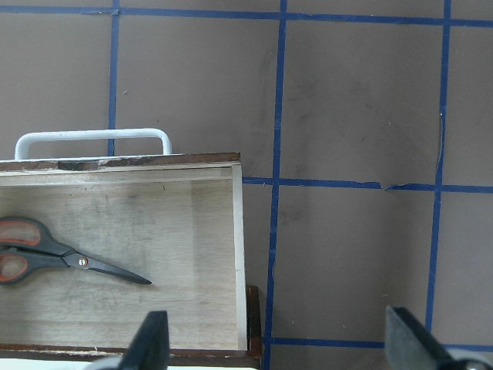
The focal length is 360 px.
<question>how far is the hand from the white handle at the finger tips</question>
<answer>13.6 in.</answer>
